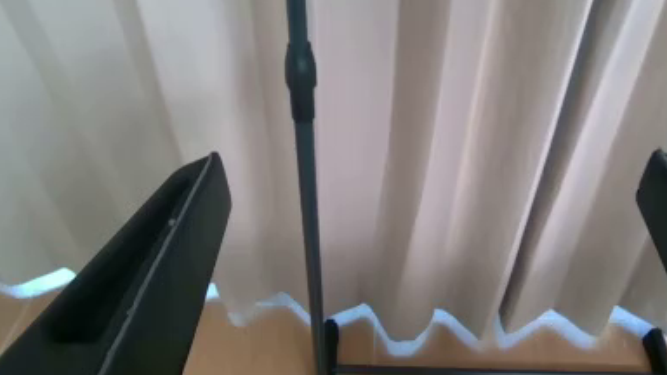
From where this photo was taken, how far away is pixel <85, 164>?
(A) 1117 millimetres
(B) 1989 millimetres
A
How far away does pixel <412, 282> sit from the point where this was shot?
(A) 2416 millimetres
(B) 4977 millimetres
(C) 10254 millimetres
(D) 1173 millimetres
D
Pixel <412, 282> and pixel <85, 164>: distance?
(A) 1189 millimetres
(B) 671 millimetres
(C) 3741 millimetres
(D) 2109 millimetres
B
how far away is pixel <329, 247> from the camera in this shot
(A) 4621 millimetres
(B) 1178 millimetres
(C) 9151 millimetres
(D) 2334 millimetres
B
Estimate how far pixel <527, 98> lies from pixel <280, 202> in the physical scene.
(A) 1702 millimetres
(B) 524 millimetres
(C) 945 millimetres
B
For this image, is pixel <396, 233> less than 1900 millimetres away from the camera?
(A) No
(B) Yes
B
